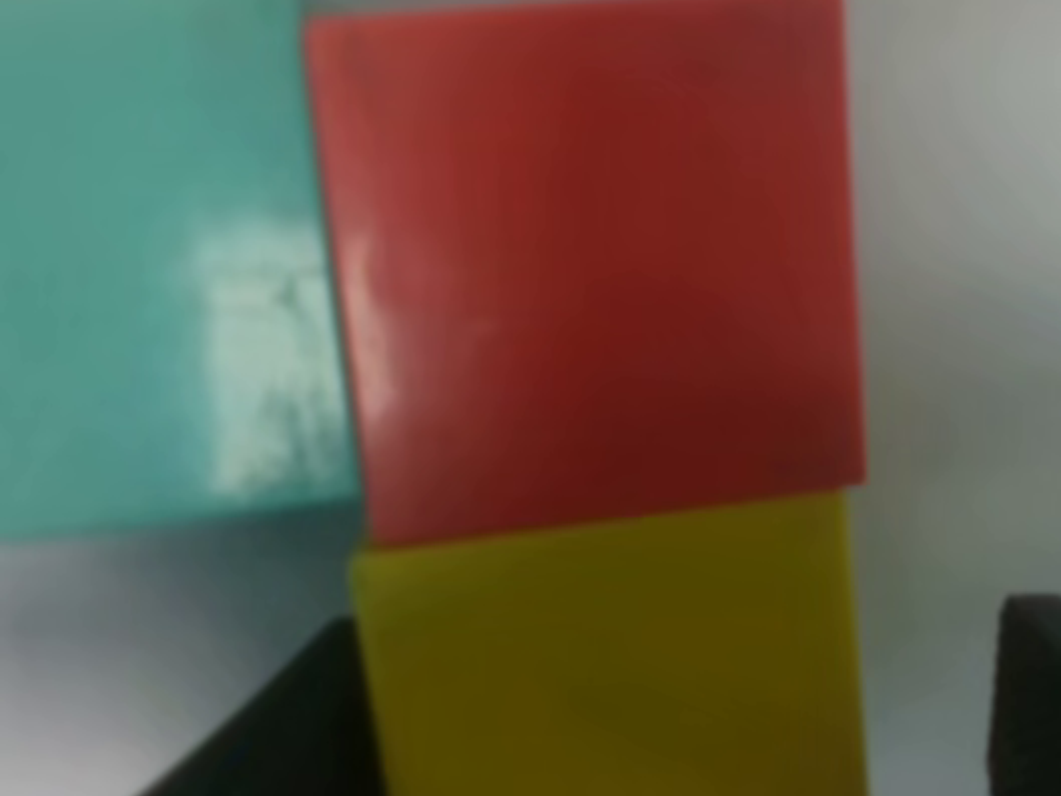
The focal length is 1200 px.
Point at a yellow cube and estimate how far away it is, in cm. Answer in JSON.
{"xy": [612, 668], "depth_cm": 9.9}
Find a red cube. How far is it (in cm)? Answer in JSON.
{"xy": [592, 245], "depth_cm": 9.6}
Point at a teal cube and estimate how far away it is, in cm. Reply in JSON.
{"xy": [163, 245], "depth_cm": 9.8}
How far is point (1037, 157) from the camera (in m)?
0.13
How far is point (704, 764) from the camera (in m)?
0.10
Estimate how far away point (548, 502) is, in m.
0.10
